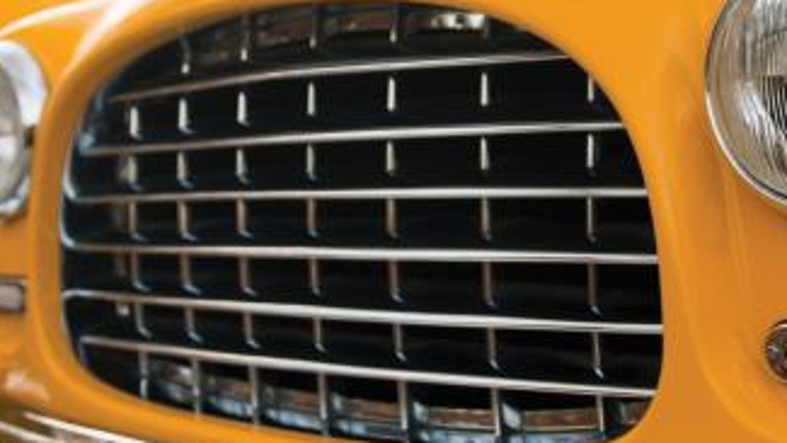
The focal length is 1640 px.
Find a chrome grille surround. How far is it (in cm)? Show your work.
Position in the image: (366, 231)
Edge pixels: (66, 187), (657, 284)
Size in the image = √((657 - 66)² + (284 - 187)²) = 599 px
Physical size ≈ 50.9 cm
Depth = focal length × physical size / size in the image = 1640 × 50.9 / 599 = 139.4 cm
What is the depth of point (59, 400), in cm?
161.3
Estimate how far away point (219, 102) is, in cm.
151.0
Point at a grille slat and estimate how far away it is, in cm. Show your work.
Position in the image: (357, 318)
Edge pixels: (61, 294), (662, 332)
Size in the image = √((662 - 61)² + (332 - 294)²) = 602 px
Physical size ≈ 49.3 cm
Depth = focal length × physical size / size in the image = 1640 × 49.3 / 602 = 134.3 cm
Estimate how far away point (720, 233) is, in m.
1.161
